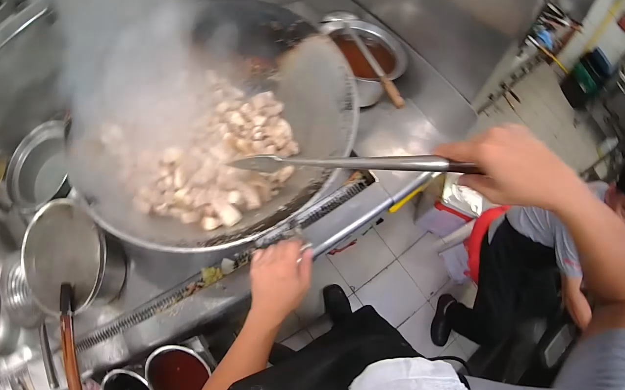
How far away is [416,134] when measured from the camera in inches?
37.88

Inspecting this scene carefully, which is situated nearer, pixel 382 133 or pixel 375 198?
pixel 375 198

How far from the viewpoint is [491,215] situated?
4.054ft

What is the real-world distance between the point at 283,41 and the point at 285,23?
53 millimetres

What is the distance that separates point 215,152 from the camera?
0.630 m

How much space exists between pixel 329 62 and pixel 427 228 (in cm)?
125.8

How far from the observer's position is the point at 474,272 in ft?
4.096

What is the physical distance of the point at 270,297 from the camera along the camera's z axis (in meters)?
0.460

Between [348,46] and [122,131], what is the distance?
32.61 inches

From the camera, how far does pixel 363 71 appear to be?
100.6cm

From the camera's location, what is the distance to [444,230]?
164.4 centimetres

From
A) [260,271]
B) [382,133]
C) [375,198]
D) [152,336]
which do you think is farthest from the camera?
[382,133]

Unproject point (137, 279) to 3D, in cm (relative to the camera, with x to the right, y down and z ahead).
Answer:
(-49.5, 25.3, 73.7)

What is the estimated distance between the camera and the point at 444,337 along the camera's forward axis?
4.775ft

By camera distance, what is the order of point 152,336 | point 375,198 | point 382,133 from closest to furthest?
point 152,336 < point 375,198 < point 382,133

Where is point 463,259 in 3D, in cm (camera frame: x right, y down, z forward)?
(78.4, 34.1, 140.5)

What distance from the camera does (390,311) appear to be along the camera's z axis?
1.526 metres

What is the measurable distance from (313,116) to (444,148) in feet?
1.458

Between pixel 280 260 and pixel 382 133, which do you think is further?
pixel 382 133

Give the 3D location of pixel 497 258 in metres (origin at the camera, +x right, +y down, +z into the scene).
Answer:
(0.775, 0.277, 1.081)

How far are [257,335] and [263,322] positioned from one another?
1.00 inches

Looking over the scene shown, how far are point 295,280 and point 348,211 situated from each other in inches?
14.81
